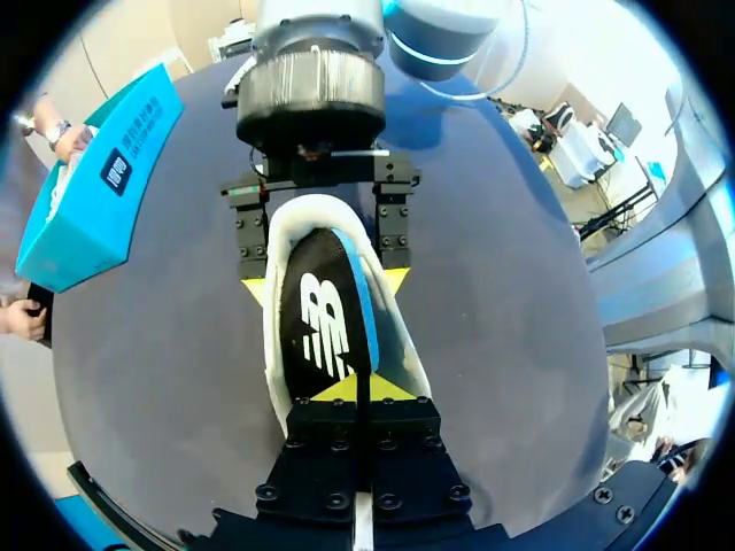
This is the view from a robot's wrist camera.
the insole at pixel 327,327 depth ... 4.3 inches.
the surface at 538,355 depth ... 8.3 inches.
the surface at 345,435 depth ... 2.8 inches.
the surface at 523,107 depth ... 64.2 inches.
